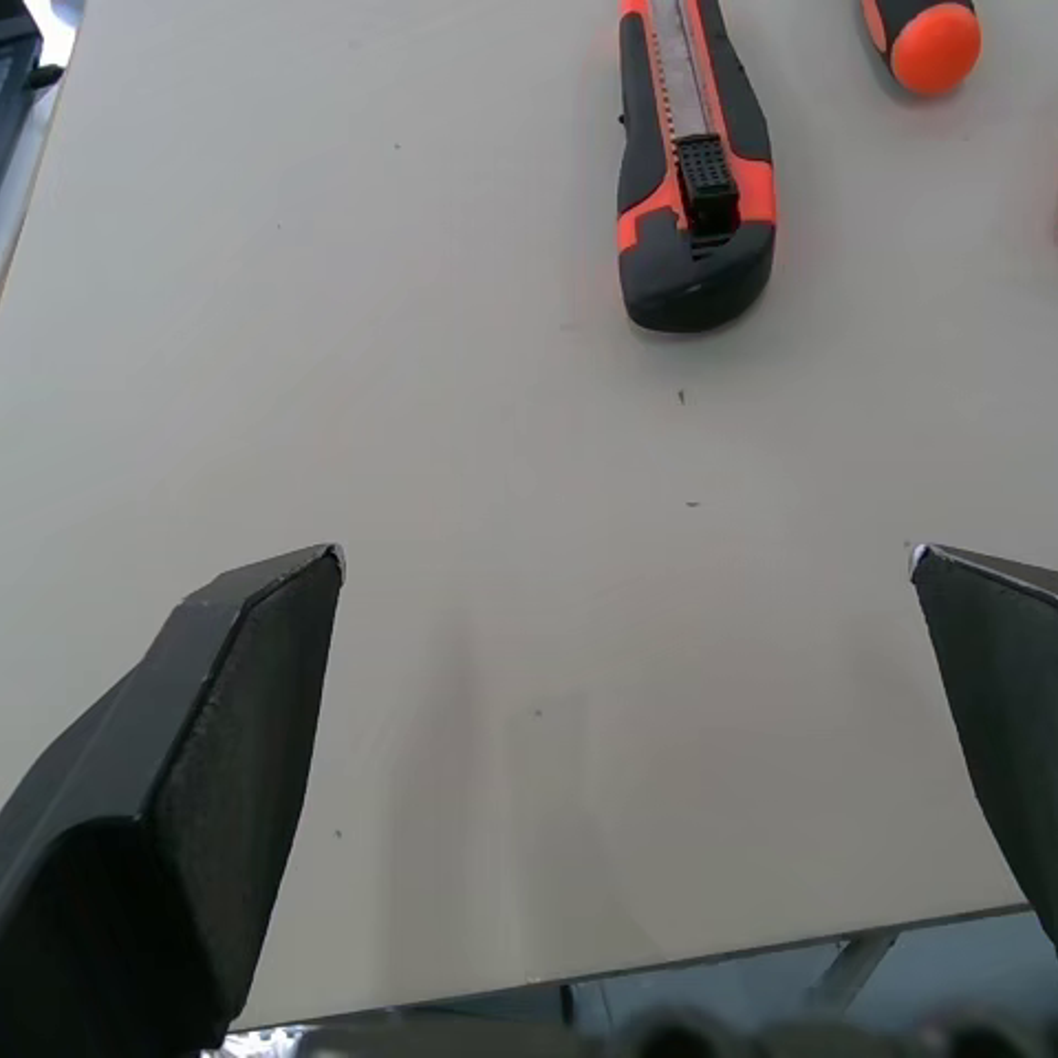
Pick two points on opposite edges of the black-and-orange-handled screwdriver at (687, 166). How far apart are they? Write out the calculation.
Actual size: about 3.6 cm
Edges: (622, 166), (772, 166)
Size in the image = 772 - 622 = 150 px
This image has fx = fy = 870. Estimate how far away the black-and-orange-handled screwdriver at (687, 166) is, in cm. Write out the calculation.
Depth = focal length * actual size / size in the image = 870 * 3.6 / 150 = 20.9 cm
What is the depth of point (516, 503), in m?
0.183
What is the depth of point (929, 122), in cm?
22.0
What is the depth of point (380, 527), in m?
0.185
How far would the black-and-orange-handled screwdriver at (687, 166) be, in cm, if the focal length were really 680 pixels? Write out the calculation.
Depth = focal length * actual size / size in the image = 680 * 3.6 / 150 = 16.3 cm
